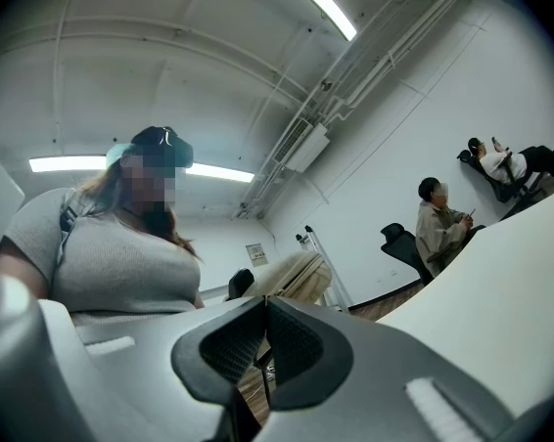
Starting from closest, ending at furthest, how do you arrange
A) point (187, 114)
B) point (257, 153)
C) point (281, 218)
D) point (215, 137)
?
point (187, 114) < point (215, 137) < point (257, 153) < point (281, 218)

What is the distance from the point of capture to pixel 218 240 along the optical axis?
2900 mm

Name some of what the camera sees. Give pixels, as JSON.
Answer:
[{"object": "case", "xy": [296, 272]}]

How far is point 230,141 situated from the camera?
2.263 metres

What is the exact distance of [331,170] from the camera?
2597 millimetres

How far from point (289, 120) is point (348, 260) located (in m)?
2.693

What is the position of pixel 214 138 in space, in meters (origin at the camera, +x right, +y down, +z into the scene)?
(-0.988, -1.344, 2.089)

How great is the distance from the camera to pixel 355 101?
1765 millimetres

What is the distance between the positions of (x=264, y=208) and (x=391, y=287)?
10.333ft

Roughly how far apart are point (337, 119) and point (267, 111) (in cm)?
131.5

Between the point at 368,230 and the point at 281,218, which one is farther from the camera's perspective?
the point at 281,218

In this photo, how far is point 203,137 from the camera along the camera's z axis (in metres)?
1.982

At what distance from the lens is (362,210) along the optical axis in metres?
2.237

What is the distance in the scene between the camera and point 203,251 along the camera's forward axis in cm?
257.4

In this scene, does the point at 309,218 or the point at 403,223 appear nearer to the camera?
the point at 403,223

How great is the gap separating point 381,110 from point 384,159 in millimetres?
861

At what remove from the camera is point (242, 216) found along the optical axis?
357.1 centimetres

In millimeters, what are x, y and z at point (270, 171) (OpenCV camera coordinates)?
(-128, -1043, 3022)
